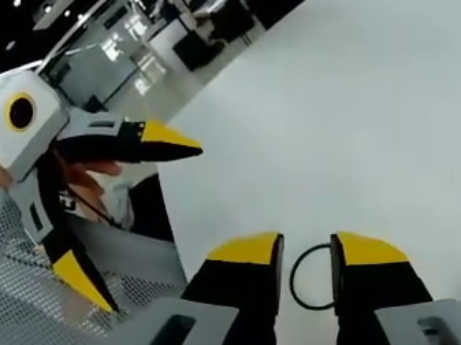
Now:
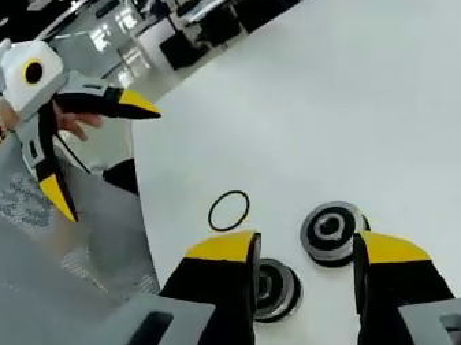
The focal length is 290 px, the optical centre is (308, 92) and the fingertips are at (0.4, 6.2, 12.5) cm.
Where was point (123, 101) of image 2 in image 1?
[147, 139]
